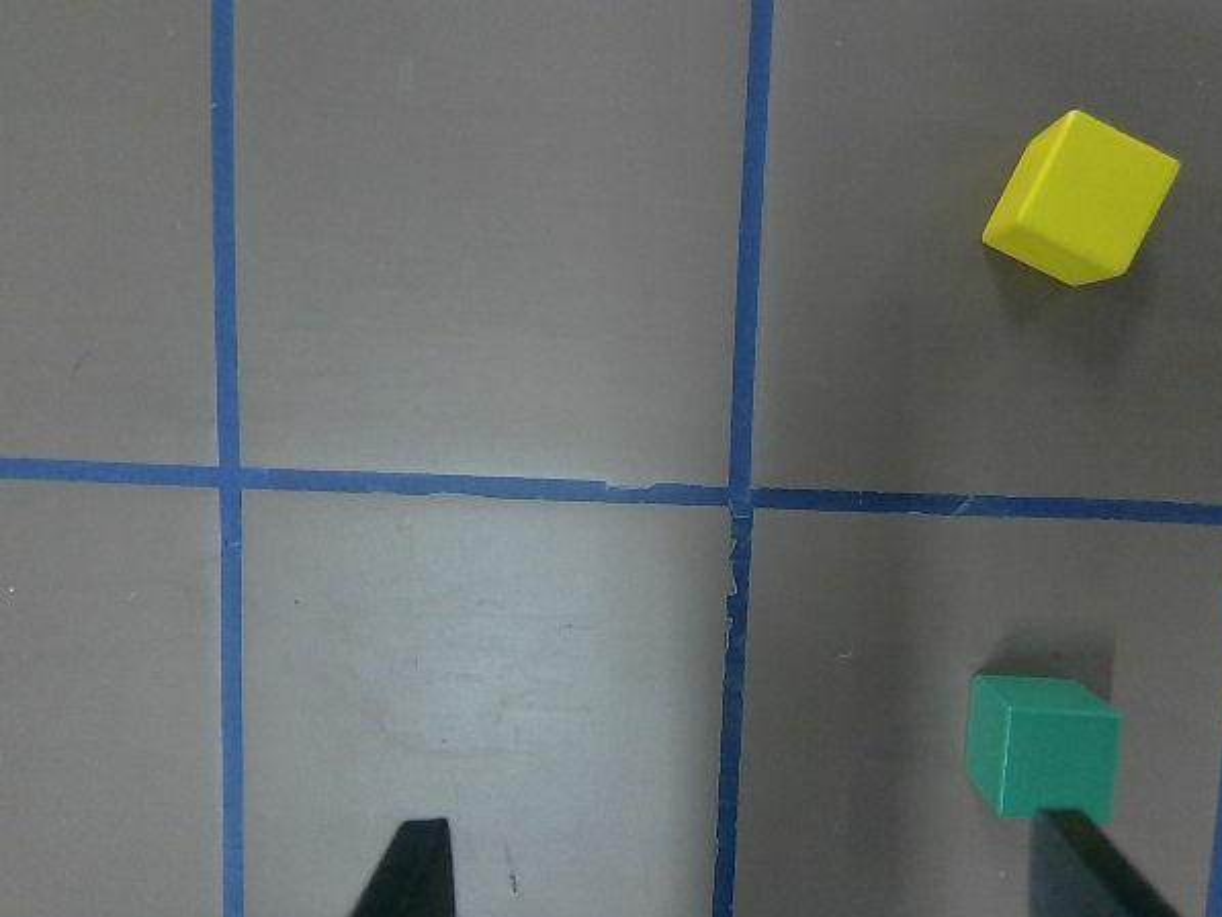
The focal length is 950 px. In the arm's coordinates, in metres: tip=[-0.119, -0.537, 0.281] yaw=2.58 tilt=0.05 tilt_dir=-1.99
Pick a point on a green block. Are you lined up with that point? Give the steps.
Green block: at (1044, 737)
Going straight down, the gripper lands at: (696, 578)
Gap right in the image ≈ 0.145 m
Gap up in the image ≈ -0.063 m
Image right, in the arm's axes = (cos(yaw), sin(yaw)) = (cos(2.58), sin(2.58)) = (-0.846, 0.533)
Image up, in the arm's axes = (-sin(yaw), cos(yaw)) = (-0.533, -0.846)
Move = gap right × image right + gap up × image up = 0.145 × (-0.846, 0.533) + (-0.063) × (-0.533, -0.846) = (-0.089, 0.131) m
New position = tip + move = (-0.119, -0.537) + (-0.089, 0.131) = (-0.208, -0.406) m
Distance to move = √((-0.089)² + 0.131²) = 0.158 m
Lined up (within 0.02 m)? 0.158 ≥ 0.02, so no
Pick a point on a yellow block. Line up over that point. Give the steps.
Yellow block: at (1079, 203)
Going straight down, the gripper lands at: (696, 578)
Gap right in the image ≈ 0.153 m
Gap up in the image ≈ 0.157 m
Image right, in the arm's axes = (cos(yaw), sin(yaw)) = (cos(2.58), sin(2.58)) = (-0.846, 0.533)
Image up, in the arm's axes = (-sin(yaw), cos(yaw)) = (-0.533, -0.846)
Move = gap right × image right + gap up × image up = 0.153 × (-0.846, 0.533) + 0.157 × (-0.533, -0.846) = (-0.213, -0.051) m
New position = tip + move = (-0.119, -0.537) + (-0.213, -0.051) = (-0.332, -0.588) m
Distance to move = √((-0.213)² + (-0.051)²) = 0.219 m
Lined up before the move (within 0.02 m)? 0.219 ≥ 0.02, so no
